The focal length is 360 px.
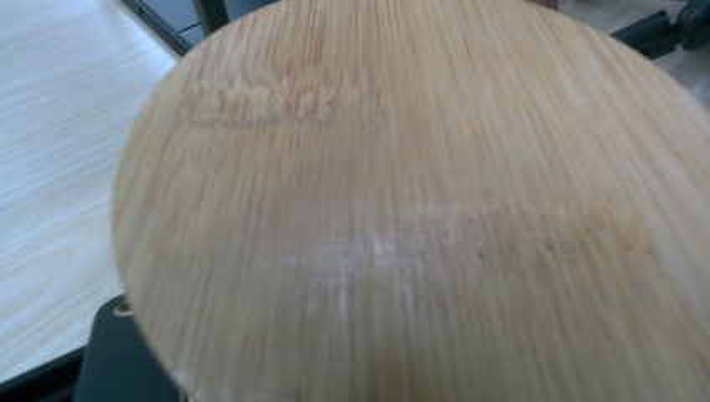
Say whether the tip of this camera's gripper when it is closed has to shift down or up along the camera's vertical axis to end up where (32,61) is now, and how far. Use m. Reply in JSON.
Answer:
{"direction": "up", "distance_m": 0.089}

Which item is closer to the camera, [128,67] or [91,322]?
[91,322]

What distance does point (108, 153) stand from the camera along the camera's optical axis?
176 millimetres

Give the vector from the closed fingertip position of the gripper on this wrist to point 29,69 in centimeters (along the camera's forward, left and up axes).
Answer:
(9.3, 19.6, 8.3)

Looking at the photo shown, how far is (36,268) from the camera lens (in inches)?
5.70

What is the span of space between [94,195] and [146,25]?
0.13m

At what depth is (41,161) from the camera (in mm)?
172

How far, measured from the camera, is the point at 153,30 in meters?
0.23

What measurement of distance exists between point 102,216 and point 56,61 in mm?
122

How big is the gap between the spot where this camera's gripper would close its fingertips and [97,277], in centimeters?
11.8

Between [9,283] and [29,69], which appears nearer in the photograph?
[9,283]

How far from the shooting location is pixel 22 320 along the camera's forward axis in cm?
13.4

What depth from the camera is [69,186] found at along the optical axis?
0.17 m

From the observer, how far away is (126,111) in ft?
0.63

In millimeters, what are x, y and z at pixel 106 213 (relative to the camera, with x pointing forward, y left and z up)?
(159, 110, -5)

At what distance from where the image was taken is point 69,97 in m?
0.20

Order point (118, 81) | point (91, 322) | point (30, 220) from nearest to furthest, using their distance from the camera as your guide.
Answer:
point (91, 322)
point (30, 220)
point (118, 81)

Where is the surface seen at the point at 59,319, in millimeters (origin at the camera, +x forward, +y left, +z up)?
(135, 111, -44)

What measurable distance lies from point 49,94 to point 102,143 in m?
0.05

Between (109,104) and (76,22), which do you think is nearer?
(109,104)

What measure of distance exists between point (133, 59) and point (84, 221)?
112 mm

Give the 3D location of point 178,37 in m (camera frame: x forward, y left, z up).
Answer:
(0.209, 0.102, 0.095)

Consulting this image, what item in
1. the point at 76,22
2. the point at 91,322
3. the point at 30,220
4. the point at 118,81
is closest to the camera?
the point at 91,322

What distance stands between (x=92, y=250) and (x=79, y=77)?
116 millimetres

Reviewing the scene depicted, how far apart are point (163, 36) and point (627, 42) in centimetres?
26.4

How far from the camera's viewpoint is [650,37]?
7.33 inches
